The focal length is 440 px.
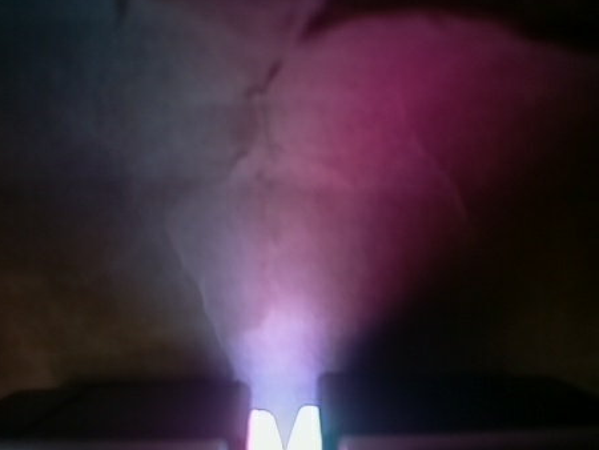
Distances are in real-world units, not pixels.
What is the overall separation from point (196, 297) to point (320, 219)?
1.8 centimetres

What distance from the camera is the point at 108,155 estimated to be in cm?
5.1

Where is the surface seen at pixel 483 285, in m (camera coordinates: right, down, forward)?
(0.022, 0.007, 0.054)

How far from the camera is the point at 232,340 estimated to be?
0.173 ft

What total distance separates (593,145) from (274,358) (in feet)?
0.15

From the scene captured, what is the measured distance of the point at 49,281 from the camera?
0.170ft

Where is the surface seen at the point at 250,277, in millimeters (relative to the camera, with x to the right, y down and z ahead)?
(-6, 6, 53)

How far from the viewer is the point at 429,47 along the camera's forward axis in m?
0.05

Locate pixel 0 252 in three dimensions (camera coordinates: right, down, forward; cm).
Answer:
(-3.7, 0.3, 5.1)

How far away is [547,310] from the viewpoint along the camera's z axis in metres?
0.05

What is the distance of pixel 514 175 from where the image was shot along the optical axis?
0.05 metres

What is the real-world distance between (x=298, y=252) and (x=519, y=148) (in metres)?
0.03

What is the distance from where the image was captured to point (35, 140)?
0.167ft

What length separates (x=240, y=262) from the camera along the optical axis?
0.172 feet

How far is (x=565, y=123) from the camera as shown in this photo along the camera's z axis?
5.3 cm

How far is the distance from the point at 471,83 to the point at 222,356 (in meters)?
0.04

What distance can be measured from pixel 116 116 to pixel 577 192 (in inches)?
2.20
